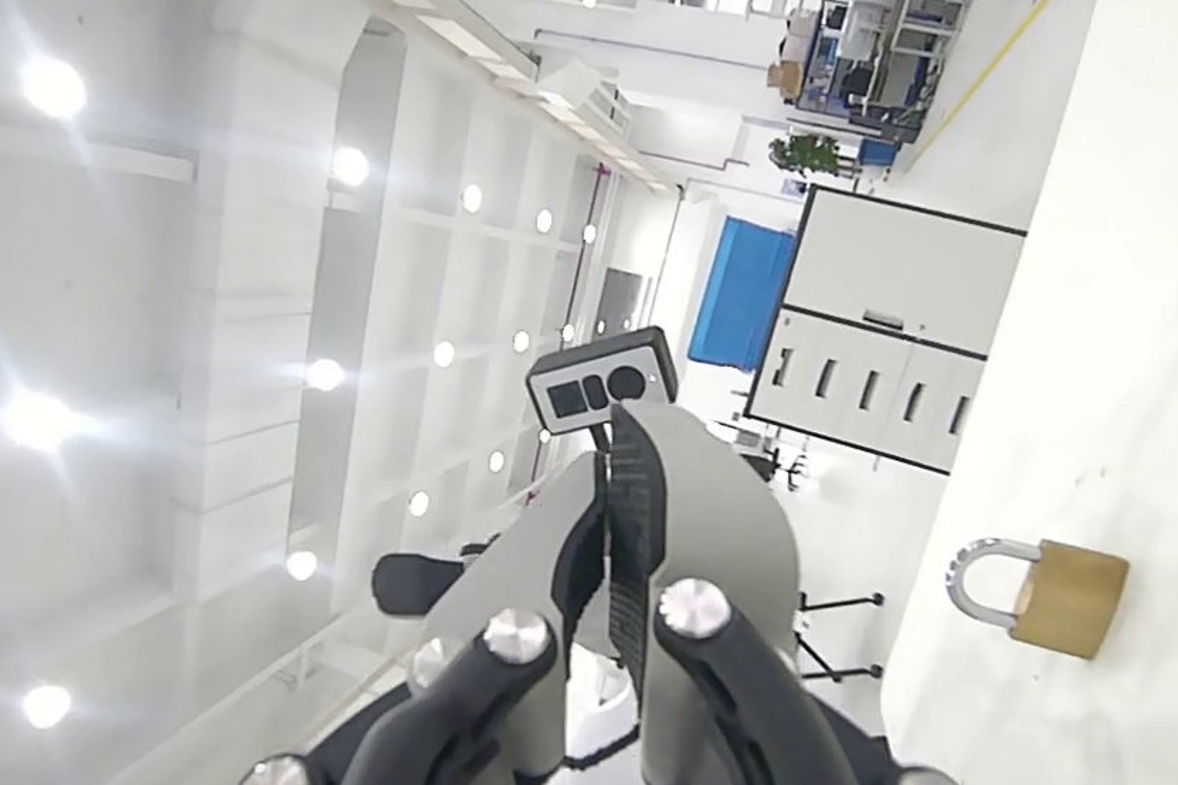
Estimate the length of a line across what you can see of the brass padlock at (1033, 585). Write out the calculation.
Real size ≈ 4.8 cm
Edges: (1019, 641), (1046, 540)
Size in pixels = √((1046 - 1019)² + (641 - 540)²) = 105 px
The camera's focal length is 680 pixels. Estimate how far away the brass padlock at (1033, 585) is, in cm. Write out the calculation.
Distance = focal length × real size / size in pixels = 680 × 4.8 / 105 = 31.1 cm
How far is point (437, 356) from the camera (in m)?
6.532
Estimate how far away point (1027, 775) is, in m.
0.325
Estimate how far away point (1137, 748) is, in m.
0.248
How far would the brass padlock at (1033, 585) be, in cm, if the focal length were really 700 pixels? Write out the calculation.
Distance = focal length × real size / size in pixels = 700 × 4.8 / 105 = 32.0 cm
